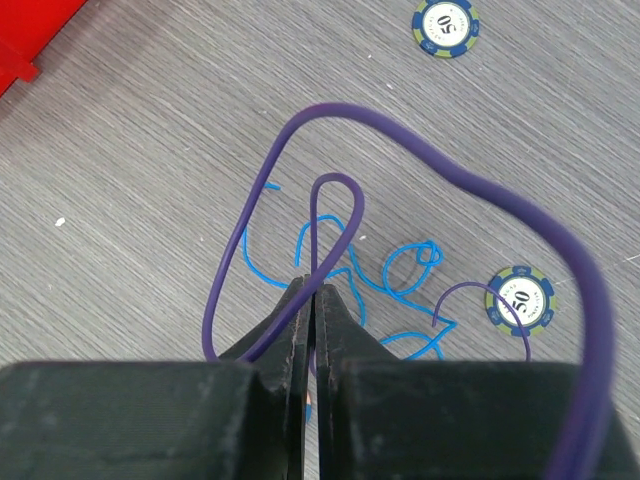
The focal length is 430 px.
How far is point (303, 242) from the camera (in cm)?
24.8
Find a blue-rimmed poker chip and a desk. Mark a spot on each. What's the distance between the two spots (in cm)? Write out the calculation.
Blue-rimmed poker chip: at (446, 26), depth ≈ 25.7 cm
Desk: at (145, 200), depth ≈ 24.8 cm
Difference in the image plane ≈ 20.5 cm
Depth difference = 25.7 - 24.8 = 0.9 cm
Total distance = √(difference in the image plane² + depth difference²) = √(20.5² + 0.9²) = 20.5 cm
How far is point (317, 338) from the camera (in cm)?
9.6
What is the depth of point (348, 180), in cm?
22.8
